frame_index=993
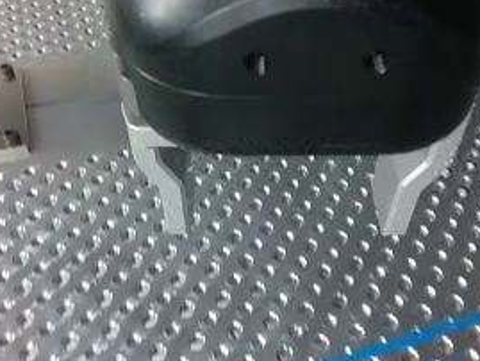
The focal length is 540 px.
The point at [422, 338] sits 11.0 in from the camera.
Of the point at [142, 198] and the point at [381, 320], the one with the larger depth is the point at [142, 198].
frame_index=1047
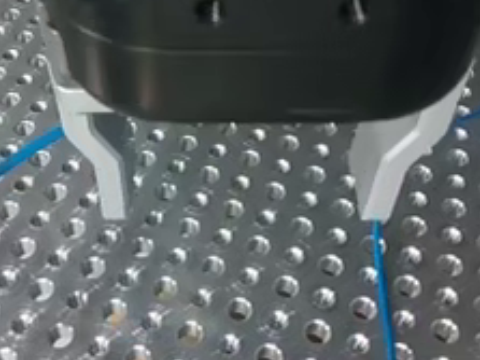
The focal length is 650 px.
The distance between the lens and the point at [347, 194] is 10.7 in.
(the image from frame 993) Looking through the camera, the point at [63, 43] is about 18.0 in away.
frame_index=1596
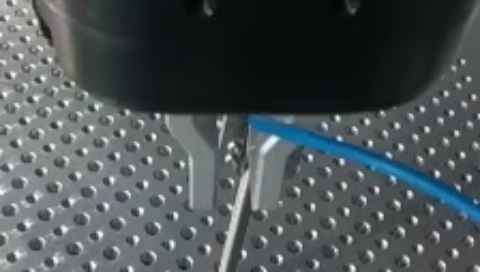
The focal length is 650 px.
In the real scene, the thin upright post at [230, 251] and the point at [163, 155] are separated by 4.7 in, point to point.
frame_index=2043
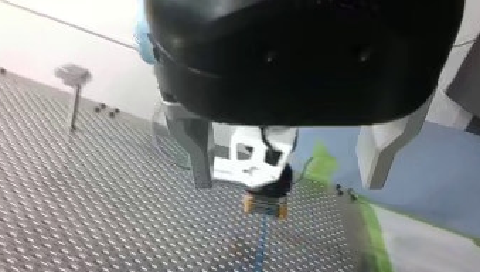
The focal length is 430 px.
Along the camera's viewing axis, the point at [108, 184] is 25.7 in out.
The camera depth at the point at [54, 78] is 55.8 in.
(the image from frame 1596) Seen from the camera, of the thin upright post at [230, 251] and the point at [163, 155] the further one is the point at [163, 155].
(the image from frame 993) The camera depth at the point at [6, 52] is 17.5 in.
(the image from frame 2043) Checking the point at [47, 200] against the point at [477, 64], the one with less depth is the point at [47, 200].
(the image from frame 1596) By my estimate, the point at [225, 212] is 14.9 in from the camera.
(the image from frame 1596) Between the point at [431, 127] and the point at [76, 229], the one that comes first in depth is the point at [76, 229].
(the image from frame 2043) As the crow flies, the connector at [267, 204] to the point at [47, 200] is 11.8 in.
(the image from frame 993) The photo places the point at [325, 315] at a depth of 11.2 in.
